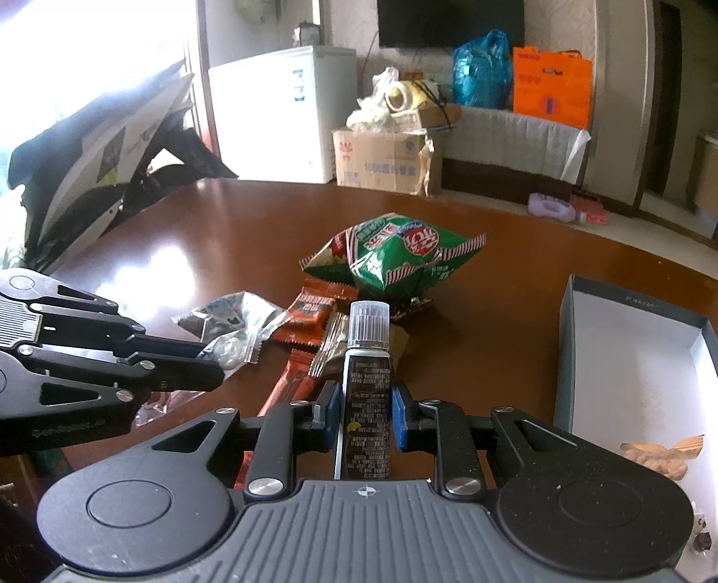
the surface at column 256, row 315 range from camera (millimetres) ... 277
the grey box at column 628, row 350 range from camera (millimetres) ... 233
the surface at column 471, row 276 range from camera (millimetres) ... 335
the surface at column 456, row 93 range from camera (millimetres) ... 1567
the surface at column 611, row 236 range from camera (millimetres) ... 1413
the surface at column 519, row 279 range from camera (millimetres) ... 329
